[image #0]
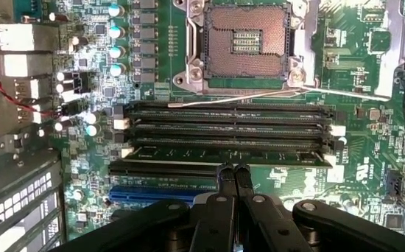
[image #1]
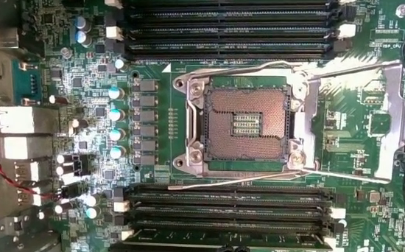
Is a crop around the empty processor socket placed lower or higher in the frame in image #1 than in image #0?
lower
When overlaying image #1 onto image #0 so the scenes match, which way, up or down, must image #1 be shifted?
up
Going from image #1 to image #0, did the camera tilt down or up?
down
